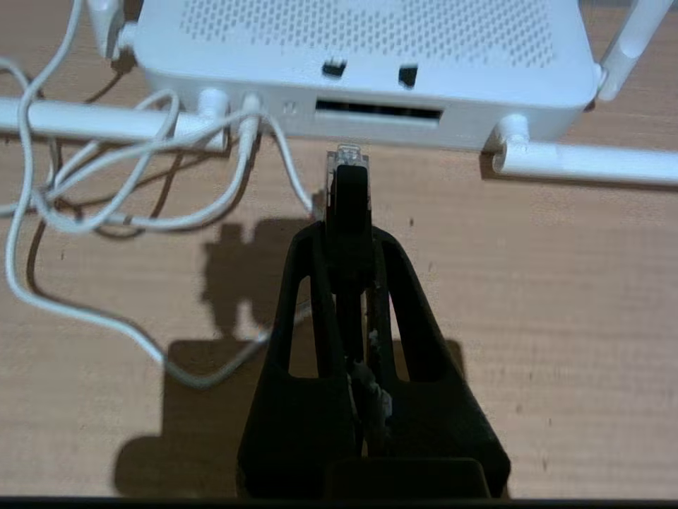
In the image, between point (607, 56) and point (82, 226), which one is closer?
point (82, 226)

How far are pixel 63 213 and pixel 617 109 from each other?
0.28 meters

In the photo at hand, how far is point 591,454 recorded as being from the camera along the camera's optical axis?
179 millimetres

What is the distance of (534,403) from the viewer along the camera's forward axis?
7.22 inches

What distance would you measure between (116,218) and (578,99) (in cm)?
20.1

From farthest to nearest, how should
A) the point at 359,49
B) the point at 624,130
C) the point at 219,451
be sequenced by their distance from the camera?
the point at 624,130
the point at 359,49
the point at 219,451

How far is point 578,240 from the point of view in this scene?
21.3 cm

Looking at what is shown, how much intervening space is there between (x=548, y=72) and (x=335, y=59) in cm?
9.1

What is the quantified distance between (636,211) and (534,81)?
0.08 m

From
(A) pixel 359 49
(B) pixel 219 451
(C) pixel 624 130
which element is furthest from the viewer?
(C) pixel 624 130

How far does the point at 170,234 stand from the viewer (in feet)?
0.62

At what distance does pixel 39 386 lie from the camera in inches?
6.34

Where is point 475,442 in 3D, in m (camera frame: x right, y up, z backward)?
(0.022, -0.031, -0.076)

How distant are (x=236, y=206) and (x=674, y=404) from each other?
196 mm

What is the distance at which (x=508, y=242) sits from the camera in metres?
0.21

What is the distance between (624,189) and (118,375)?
24.0cm

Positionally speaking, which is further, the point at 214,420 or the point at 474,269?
the point at 474,269

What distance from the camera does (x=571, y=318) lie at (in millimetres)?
199

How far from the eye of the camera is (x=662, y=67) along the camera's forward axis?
0.27m

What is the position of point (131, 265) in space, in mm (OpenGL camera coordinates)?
(-87, -5, -183)

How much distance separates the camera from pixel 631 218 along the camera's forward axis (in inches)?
8.71

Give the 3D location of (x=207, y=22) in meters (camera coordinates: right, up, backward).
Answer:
(-0.057, 0.100, -0.192)
